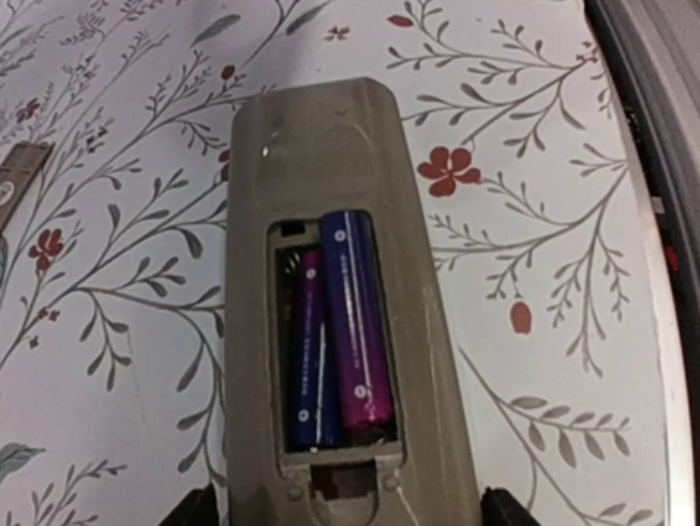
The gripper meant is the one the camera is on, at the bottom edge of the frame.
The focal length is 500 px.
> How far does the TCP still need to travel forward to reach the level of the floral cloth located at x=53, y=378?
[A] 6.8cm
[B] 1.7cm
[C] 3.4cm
C
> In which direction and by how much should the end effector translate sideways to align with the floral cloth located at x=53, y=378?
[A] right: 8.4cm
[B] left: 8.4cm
B
